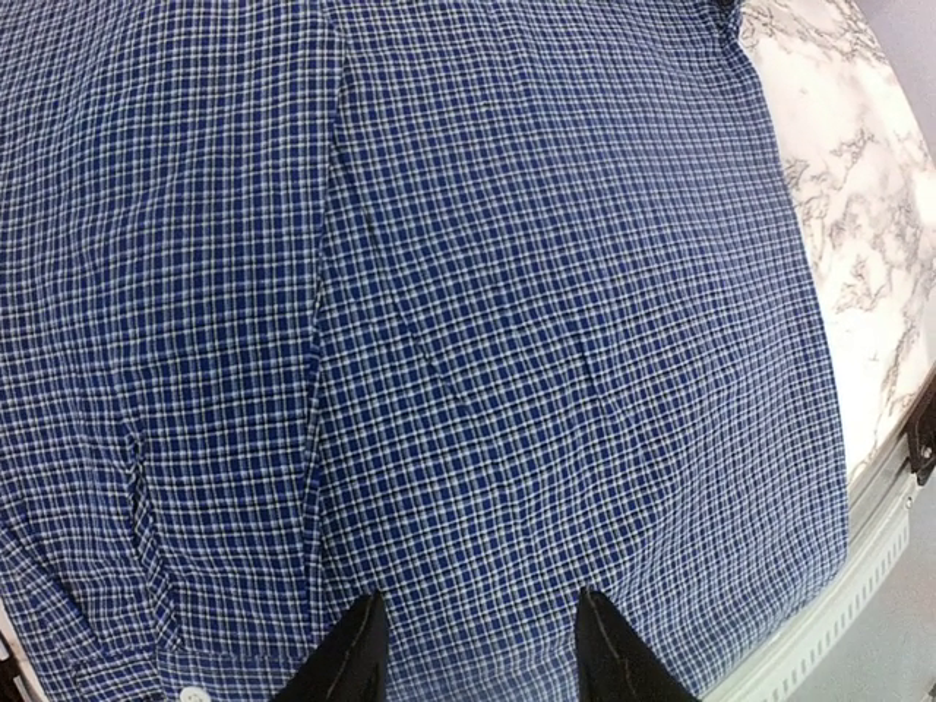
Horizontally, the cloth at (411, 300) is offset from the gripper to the left.
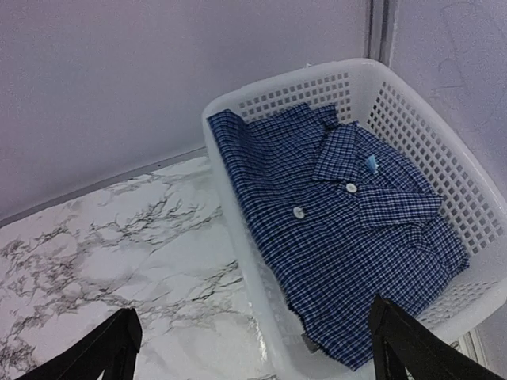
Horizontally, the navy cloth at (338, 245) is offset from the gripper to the right.
